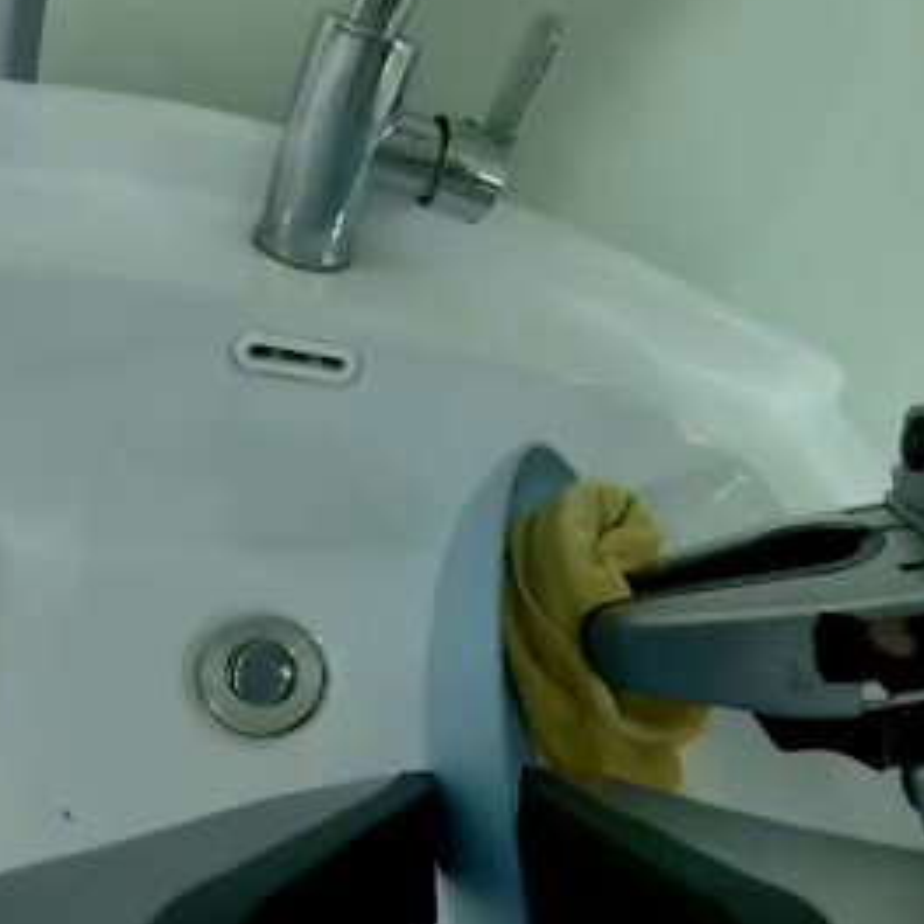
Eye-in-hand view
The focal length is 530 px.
What gripper opening do I need for the drain at (x=264, y=673)? A rough figure will do. Answer in a sentence.
Answer: The physical width of the drain at (x=264, y=673) comes out to 62 mm.
Which is more close to camera, the drain at (x=264, y=673) or the chrome tap? Answer in a sentence.
Answer: When the drain at (x=264, y=673) and the chrome tap are compared by distance to the camera, the closer is the chrome tap.
Distance between the drain at (x=264, y=673) and the chrome tap at (x=316, y=159) please
A rough figure will do. Answer in a sentence.
Answer: The drain at (x=264, y=673) and the chrome tap at (x=316, y=159) sit about 237 mm from each other.
